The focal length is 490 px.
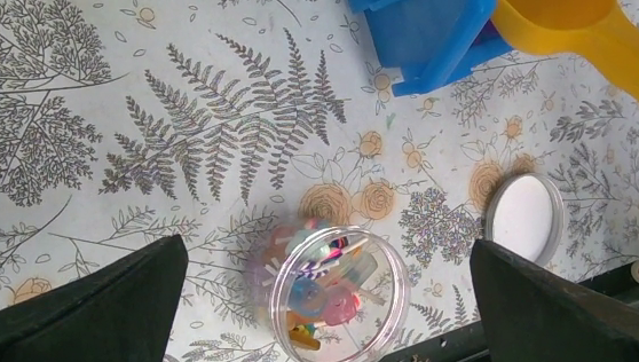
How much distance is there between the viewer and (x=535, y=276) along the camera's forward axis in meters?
0.106

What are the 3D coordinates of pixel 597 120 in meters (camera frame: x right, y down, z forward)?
(0.259, -0.056, 0.451)

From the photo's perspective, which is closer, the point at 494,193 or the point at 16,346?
the point at 16,346

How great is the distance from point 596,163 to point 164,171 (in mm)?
388

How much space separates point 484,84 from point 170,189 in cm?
25.2

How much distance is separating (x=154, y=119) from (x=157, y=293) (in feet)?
0.556

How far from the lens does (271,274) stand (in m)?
0.279

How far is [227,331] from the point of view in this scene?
0.995 feet

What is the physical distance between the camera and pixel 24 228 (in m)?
0.252

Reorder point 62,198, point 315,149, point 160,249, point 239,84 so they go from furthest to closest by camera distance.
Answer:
point 315,149
point 239,84
point 62,198
point 160,249

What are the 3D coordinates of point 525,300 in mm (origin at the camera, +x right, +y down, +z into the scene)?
(45, 26, 106)

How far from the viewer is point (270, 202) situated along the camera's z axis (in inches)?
12.24

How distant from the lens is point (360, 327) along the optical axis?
346 mm

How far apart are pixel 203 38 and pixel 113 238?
12.4cm

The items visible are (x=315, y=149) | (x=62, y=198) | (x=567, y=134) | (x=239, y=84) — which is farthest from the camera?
(x=567, y=134)

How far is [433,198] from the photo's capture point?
1.212ft

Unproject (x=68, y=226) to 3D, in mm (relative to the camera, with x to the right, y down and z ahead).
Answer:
(-132, 24, 261)

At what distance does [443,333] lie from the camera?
1.325 feet

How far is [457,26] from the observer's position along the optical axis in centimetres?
24.9

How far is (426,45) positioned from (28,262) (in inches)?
9.62

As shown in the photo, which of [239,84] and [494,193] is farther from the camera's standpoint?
[494,193]

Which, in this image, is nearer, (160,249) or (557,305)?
(557,305)

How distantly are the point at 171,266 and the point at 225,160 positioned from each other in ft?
0.536
